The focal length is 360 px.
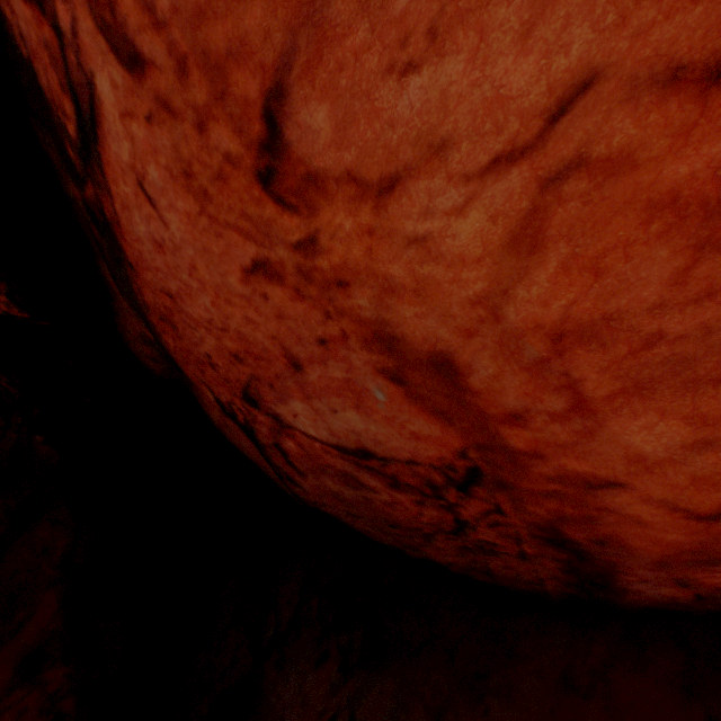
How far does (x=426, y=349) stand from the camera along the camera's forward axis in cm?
251

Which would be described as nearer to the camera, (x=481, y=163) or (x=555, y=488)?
(x=481, y=163)

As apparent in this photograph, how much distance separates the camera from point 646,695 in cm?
288

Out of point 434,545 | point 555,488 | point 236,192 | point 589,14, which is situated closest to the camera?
point 589,14

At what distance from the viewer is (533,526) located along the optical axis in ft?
9.43

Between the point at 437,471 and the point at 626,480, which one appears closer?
the point at 626,480

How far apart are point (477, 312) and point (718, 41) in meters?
1.34

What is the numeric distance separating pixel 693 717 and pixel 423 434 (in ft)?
9.28

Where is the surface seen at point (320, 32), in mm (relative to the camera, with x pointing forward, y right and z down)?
(1922, -213, -1751)

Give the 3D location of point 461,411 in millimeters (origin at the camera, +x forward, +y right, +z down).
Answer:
(2609, 730, 371)

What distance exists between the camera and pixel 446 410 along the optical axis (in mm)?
2689

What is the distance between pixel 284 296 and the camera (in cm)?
316

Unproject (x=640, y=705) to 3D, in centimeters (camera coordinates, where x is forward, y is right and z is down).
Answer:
(285, 221, 273)

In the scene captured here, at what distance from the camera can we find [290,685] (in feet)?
14.8

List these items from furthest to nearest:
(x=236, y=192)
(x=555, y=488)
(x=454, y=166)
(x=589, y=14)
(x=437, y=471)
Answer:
(x=437, y=471) > (x=236, y=192) > (x=555, y=488) > (x=454, y=166) > (x=589, y=14)

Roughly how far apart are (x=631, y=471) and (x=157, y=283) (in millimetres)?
5189

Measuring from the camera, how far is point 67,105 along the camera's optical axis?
3.77 m

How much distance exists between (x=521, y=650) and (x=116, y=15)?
21.0 feet

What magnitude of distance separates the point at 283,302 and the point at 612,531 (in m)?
3.02

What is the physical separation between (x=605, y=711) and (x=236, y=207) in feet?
16.6

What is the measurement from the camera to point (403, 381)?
110 inches

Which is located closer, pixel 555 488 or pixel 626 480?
pixel 626 480

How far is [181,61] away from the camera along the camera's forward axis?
2504mm
